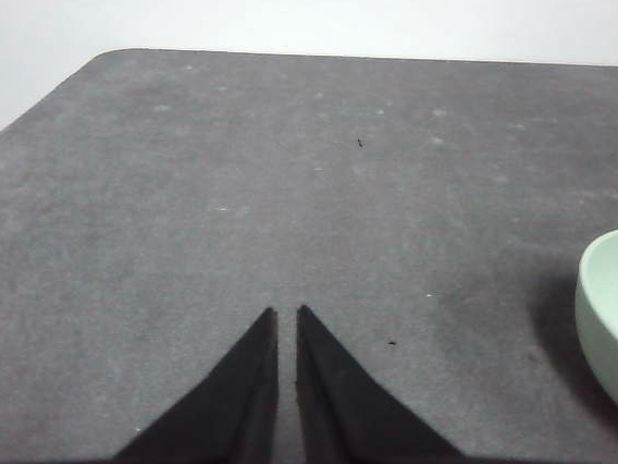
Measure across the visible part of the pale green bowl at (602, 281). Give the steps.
Actual size ≈ 7.5 cm
Edges: (601, 235), (601, 385)
Size in the image = 385 − 235 = 150 px
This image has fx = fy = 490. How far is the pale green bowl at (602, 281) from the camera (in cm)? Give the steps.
Depth = focal length × actual size ÷ size in the image = 490 × 7.5 ÷ 150 = 24.5 cm
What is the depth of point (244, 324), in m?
0.28
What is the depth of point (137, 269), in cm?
31.4
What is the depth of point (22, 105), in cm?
75.2
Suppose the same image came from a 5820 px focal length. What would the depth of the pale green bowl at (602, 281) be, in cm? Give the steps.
Depth = focal length × actual size ÷ size in the image = 5820 × 7.5 ÷ 150 = 291.0 cm
